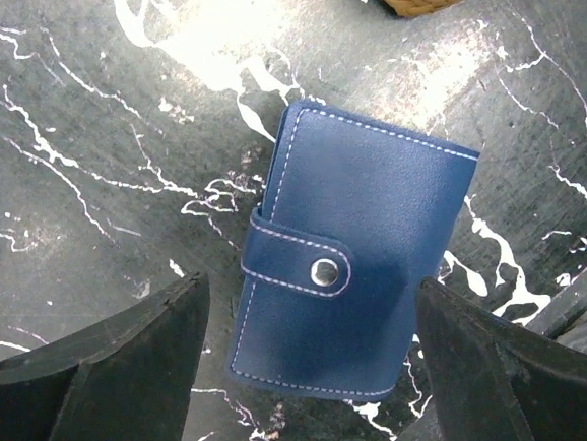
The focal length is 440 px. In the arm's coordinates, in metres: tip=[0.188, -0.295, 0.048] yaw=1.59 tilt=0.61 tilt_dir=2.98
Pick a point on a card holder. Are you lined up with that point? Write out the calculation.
Card holder: at (356, 253)
Going straight down, the gripper lands at: (308, 280)
Gap right in the image ≈ 0.017 m
Gap up in the image ≈ 0.009 m
Image right, in the arm's axes = (cos(yaw), sin(yaw)) = (cos(1.59), sin(1.59)) = (-0.019, 1.000)
Image up, in the arm's axes = (-sin(yaw), cos(yaw)) = (-1.000, -0.019)
Move = gap right × image right + gap up × image up = 0.017 × (-0.019, 1.000) + 0.009 × (-1.000, -0.019) = (-0.009, 0.017) m
New position = tip + move = (0.188, -0.295) + (-0.009, 0.017) = (0.179, -0.278) m
Distance to move = √((-0.009)² + 0.017²) = 0.019 m
Lined up (within 0.02 m)? 0.019 < 0.02, so yes
